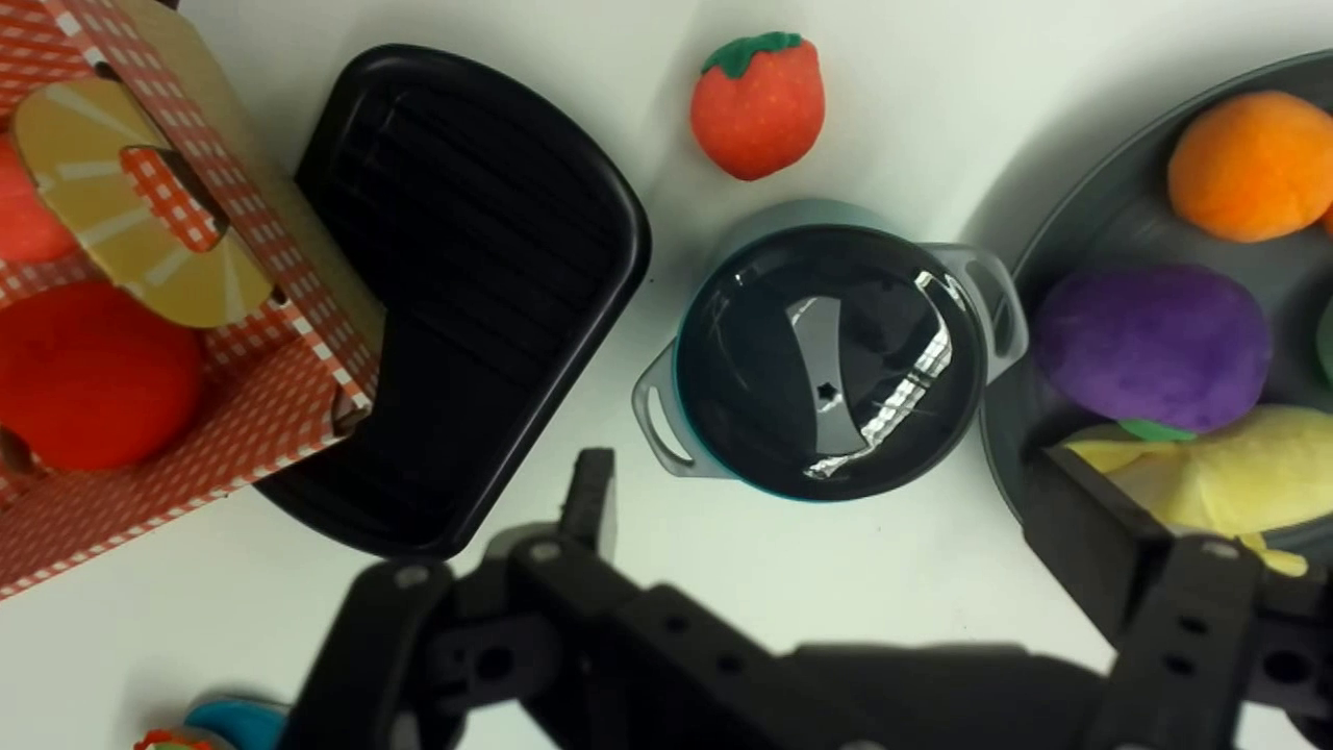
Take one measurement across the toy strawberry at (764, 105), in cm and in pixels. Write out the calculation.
Actual size ≈ 5.3 cm
Edges: (690, 120), (824, 94)
Size in the image = √((824 - 690)² + (120 - 94)²) = 136 px
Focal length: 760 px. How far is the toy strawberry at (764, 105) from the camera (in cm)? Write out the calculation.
Distance from the camera = focal length × actual size / size in the image = 760 × 5.3 / 136 = 29.6 cm
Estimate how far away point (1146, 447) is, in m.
0.33
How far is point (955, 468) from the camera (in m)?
0.39
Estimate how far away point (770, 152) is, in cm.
30.3
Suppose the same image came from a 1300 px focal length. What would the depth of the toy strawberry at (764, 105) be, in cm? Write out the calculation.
Distance from the camera = focal length × actual size / size in the image = 1300 × 5.3 / 136 = 50.7 cm
